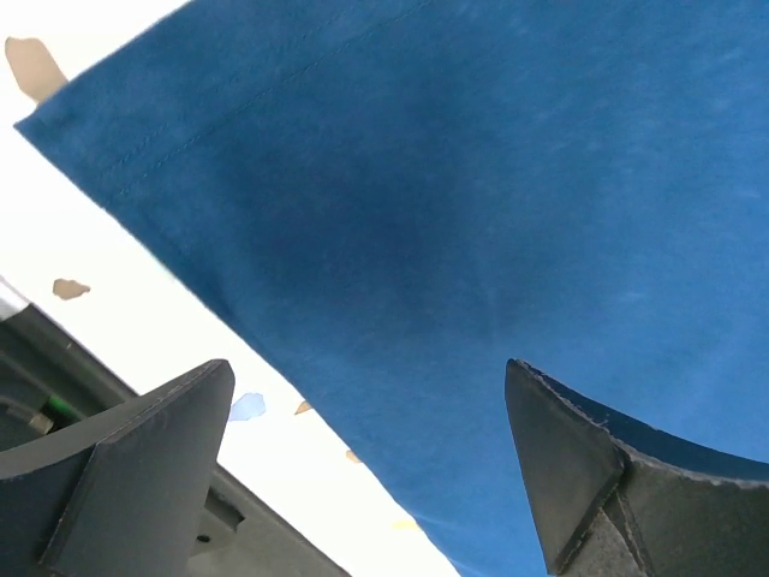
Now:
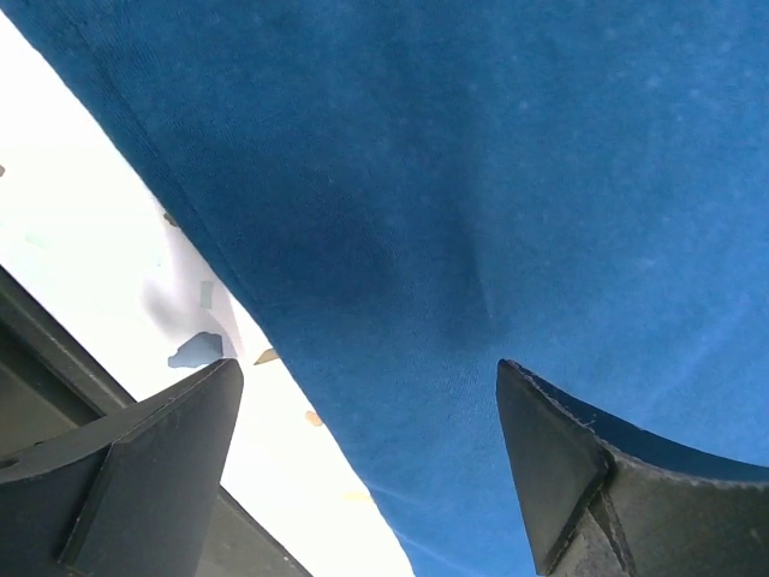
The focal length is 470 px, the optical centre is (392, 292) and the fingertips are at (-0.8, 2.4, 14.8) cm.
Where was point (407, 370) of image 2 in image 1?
[427, 409]
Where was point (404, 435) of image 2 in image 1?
[436, 467]
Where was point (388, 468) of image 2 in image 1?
[428, 497]
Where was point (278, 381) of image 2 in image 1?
[315, 429]
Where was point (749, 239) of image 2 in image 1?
[747, 256]
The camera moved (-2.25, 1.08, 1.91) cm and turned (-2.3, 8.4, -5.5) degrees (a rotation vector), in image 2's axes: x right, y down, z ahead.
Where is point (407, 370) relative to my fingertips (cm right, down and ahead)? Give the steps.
Match in image 1: (427, 409)
Lens distortion: small
Corrected for the turn = (427, 409) rotated by (2.3, -8.4, 5.5) degrees = (348, 389)
Parallax in x = 348 − 407 = -59 px
Pixels from centre = 348 − 392 = -44 px
Depth = (focal length × move right − pixels from centre × move ahead) ÷ parallax = (470 × (-2.25) − (-44) × 1.91) ÷ (-59) = (-1057.5 − (-84.04)) ÷ (-59) = -973.46 ÷ (-59) = 16.5 cm
Right of the camera = (x − centre x) × depth ÷ focal length = (407 − 392) × 16.5 ÷ 470 = 0.5 cm
Down from the camera = (y − centre y) × depth ÷ focal length = (370 − 292) × 16.5 ÷ 470 = 2.7 cm
Offset = (right, down, depth) − fingertips = (0.5, 2.7, 16.5) − (-0.8, 2.4, 14.8) = (1.3, 0.3, 1.7) cm
Between the fingers? maybe
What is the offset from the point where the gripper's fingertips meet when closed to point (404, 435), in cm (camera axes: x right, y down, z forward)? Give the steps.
Match in image 1: (436, 467)
Lens distortion: small
Corrected for the turn = (436, 467) rotated by (2.3, -8.4, 5.5) degrees = (351, 446)
Parallax in x = 351 − 404 = -53 px
Pixels from centre = 351 − 392 = -41 px
Depth = (focal length × move right − pixels from centre × move ahead) ÷ parallax = (470 × (-2.25) − (-41) × 1.91) ÷ (-53) = (-1057.5 − (-78.31)) ÷ (-53) = -979.19 ÷ (-53) = 18.5 cm
Right of the camera = (x − centre x) × depth ÷ focal length = (404 − 392) × 18.5 ÷ 470 = 0.5 cm
Down from the camera = (y − centre y) × depth ÷ focal length = (435 − 292) × 18.5 ÷ 470 = 5.6 cm
Offset = (right, down, depth) − fingertips = (0.5, 5.6, 18.5) − (-0.8, 2.4, 14.8) = (1.3, 3.2, 3.7) cm
Between the fingers? no
